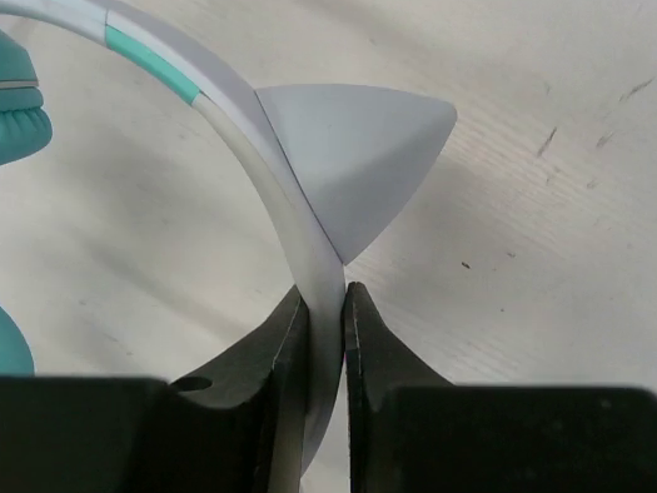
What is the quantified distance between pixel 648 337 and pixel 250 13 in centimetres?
25.1

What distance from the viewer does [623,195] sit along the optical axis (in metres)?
0.22

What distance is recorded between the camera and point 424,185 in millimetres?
239

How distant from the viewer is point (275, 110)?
0.380ft

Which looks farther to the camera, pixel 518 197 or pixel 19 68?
pixel 518 197

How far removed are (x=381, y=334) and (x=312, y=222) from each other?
0.03m

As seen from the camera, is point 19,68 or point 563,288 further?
point 563,288

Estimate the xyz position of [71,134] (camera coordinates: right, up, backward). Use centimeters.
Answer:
(-14.9, 6.5, -28.8)

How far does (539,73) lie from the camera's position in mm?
219

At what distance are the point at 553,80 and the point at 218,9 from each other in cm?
17.2

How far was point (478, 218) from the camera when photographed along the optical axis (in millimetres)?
234

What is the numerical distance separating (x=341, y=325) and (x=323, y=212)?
1.20 inches

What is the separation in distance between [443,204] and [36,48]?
0.817 ft

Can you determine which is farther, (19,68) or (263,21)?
(263,21)

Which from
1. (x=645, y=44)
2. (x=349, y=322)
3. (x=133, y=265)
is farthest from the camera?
(x=133, y=265)

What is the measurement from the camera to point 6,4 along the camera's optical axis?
0.343 ft

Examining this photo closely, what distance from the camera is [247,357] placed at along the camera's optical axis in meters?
0.09

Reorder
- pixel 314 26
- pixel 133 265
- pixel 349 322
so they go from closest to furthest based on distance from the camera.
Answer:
pixel 349 322 < pixel 314 26 < pixel 133 265

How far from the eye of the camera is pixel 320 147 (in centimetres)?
11.4

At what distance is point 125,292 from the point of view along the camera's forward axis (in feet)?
0.96

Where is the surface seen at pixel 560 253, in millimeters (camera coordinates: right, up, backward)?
(110, -3, -226)

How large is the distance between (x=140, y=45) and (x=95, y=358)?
0.25 meters

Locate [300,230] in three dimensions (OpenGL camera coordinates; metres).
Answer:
(-0.006, 0.004, -0.113)
